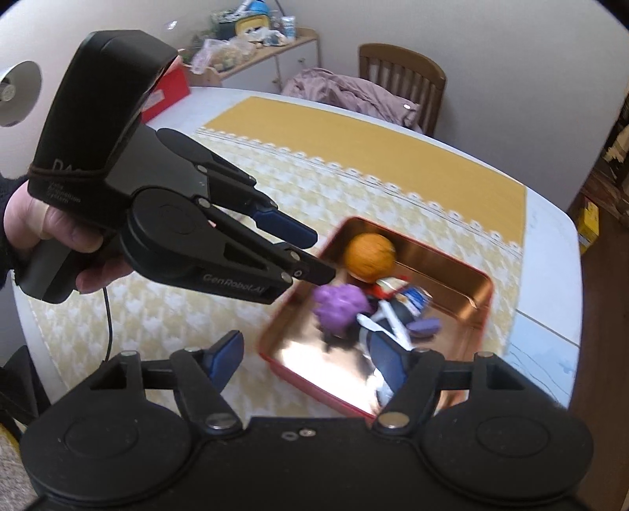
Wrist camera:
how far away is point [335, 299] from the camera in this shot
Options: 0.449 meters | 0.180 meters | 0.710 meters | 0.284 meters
0.284 meters
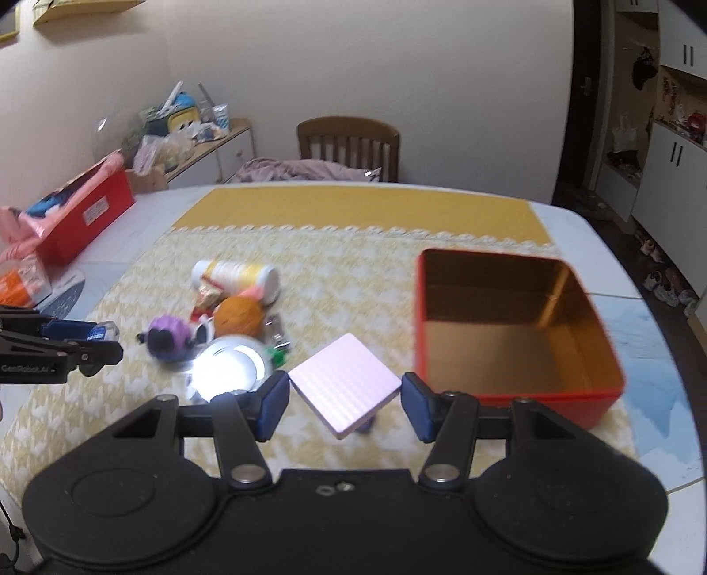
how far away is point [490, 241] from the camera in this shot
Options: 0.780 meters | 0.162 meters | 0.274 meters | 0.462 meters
0.462 meters
